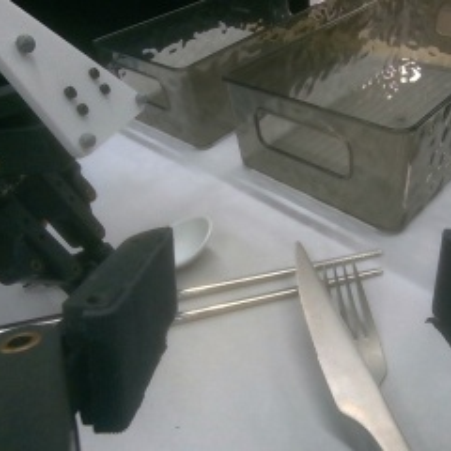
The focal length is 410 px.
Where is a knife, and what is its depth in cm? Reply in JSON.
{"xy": [356, 391], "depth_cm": 17.5}
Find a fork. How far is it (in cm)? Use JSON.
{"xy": [352, 301], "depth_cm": 22.7}
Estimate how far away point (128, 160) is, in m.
0.378
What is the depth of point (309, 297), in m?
0.210
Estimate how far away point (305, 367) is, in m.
0.205
